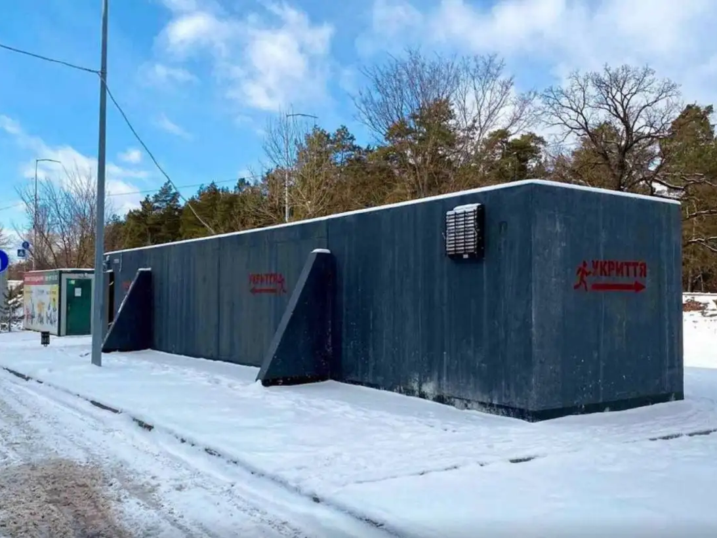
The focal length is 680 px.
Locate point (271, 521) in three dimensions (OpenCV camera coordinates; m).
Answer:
(-0.62, 1.78, 4.84)

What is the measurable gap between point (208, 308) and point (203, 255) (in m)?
1.25

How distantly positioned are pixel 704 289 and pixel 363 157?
30.2 metres

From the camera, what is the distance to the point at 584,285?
331 inches

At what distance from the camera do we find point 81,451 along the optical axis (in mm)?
7050

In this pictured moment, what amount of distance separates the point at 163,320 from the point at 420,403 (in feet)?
32.9

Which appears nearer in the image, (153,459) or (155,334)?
(153,459)

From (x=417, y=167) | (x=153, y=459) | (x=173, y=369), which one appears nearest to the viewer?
(x=153, y=459)

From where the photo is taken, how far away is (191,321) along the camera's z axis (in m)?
15.9

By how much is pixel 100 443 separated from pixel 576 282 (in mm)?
5797

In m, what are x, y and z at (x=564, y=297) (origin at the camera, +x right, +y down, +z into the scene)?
(2.49, 0.34, 8.18)

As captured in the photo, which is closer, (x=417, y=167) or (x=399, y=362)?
(x=399, y=362)

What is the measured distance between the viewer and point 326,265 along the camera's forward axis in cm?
1152

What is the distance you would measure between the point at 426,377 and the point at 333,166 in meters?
23.7

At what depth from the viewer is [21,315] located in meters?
28.0

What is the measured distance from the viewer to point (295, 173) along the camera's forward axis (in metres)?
30.0

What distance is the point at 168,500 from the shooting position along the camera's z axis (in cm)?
537

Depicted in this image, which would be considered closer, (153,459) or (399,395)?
(153,459)

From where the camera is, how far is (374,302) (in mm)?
10482

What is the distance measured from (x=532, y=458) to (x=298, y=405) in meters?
3.83

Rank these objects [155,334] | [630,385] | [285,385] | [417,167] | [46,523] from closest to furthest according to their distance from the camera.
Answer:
[46,523]
[630,385]
[285,385]
[155,334]
[417,167]

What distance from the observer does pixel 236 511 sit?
199 inches

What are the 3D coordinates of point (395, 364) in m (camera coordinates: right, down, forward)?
(0.55, 1.39, 9.94)
